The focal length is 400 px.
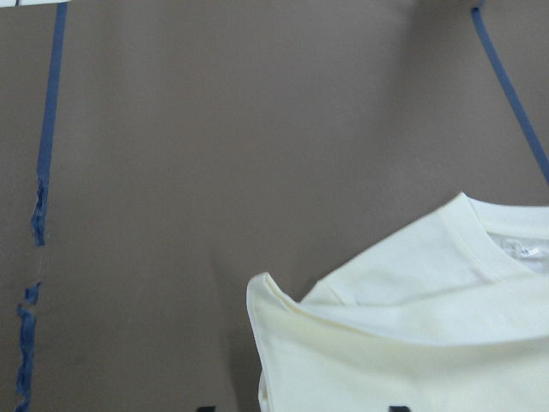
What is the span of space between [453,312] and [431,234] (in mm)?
57

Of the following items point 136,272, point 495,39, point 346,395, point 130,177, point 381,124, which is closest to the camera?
point 346,395

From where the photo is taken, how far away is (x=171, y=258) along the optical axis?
0.28 metres

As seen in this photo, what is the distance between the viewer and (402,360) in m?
0.26

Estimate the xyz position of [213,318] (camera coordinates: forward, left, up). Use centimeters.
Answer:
(26.8, 4.1, -7.4)

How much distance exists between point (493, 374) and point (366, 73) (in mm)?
258

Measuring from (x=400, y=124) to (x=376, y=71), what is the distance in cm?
6.0

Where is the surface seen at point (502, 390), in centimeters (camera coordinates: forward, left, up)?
(25.1, -14.4, -11.6)

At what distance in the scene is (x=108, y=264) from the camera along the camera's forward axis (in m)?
0.28

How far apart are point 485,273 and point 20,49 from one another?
1.429 ft

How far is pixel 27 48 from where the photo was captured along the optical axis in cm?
36.3

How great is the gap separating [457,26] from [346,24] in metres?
0.11

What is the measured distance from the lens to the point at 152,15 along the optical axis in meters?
0.38

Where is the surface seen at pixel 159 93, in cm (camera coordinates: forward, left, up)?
(34.4, 10.0, 9.9)

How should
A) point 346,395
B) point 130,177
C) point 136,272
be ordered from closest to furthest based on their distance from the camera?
point 346,395 → point 136,272 → point 130,177

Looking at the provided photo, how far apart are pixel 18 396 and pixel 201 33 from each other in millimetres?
322

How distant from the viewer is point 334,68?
0.36 meters

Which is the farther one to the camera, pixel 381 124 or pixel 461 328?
pixel 381 124

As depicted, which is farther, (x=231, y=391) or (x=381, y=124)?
(x=381, y=124)

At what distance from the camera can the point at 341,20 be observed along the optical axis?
387mm

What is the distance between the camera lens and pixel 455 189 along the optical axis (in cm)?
31.3

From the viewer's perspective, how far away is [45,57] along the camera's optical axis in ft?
1.18

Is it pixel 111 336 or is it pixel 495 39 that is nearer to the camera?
pixel 111 336
